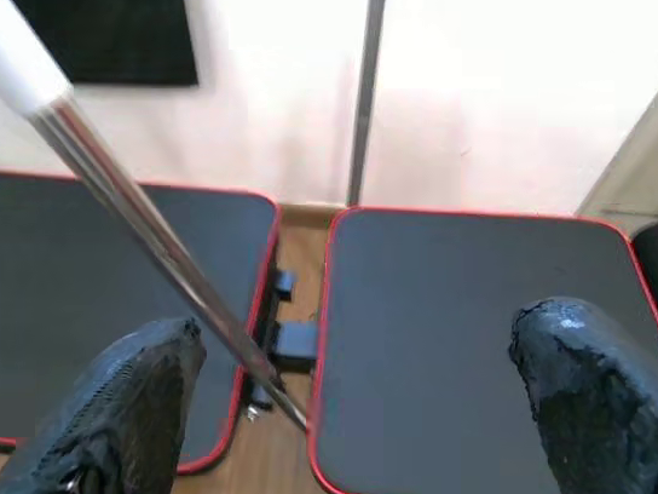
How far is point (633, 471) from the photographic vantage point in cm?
6.9

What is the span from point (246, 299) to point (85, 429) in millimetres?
371

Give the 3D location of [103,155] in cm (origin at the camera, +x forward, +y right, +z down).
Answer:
(14.9, -6.9, -2.8)

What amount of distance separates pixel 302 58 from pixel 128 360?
0.81m

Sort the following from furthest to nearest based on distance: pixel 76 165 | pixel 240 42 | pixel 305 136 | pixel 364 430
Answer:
1. pixel 305 136
2. pixel 240 42
3. pixel 364 430
4. pixel 76 165

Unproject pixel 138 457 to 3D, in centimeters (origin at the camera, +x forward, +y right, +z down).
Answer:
(7.2, -2.8, 3.1)

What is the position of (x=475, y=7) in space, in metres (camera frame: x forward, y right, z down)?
(0.717, 0.207, -0.338)

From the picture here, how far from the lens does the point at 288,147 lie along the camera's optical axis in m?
1.01

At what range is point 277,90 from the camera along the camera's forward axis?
0.88 m

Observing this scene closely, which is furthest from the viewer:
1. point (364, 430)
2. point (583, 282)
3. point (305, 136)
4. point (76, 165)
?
point (305, 136)

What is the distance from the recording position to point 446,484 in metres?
0.33

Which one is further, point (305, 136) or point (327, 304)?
point (305, 136)

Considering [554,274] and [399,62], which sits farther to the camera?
[399,62]

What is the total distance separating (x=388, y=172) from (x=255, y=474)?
62.4cm

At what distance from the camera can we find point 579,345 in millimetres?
79

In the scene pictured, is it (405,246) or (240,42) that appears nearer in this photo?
(405,246)

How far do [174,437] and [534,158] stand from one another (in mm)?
971

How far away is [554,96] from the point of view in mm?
830

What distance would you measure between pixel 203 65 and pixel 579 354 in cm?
87.5

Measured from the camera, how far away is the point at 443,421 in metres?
0.35

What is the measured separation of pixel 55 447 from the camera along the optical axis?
0.202 ft

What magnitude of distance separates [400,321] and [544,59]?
58.3 centimetres

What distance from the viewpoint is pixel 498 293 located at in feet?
1.34
